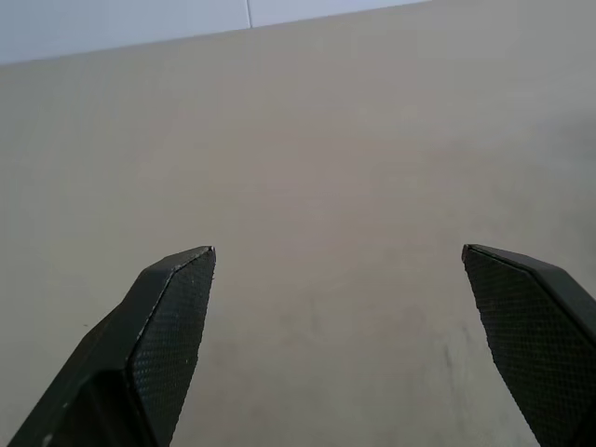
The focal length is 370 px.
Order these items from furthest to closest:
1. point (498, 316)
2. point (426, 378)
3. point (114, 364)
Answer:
point (426, 378) > point (498, 316) > point (114, 364)

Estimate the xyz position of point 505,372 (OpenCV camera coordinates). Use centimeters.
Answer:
(4.6, 3.3, 8.2)

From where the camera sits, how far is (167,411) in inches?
2.67

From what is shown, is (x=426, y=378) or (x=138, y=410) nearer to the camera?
(x=138, y=410)

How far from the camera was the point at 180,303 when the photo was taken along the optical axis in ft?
0.25

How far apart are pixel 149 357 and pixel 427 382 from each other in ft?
0.35

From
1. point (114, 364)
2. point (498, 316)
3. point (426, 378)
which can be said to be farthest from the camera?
point (426, 378)

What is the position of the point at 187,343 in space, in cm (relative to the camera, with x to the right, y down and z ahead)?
(-2.4, 2.5, 7.9)

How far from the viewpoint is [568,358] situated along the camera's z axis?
62 millimetres

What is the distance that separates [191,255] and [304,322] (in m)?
0.08

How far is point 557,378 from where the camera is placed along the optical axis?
0.07 meters

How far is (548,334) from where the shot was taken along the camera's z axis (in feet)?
0.22

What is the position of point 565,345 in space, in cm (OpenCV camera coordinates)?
(4.6, 2.1, 6.3)

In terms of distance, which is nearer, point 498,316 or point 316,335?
point 498,316

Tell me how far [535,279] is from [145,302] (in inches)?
2.93

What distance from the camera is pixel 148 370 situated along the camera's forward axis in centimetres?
6.2

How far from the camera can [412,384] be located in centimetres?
13.3

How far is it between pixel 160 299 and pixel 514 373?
0.07m

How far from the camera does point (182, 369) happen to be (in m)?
0.07

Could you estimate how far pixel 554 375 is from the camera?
0.216 feet

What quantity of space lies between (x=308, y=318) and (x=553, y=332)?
0.346ft
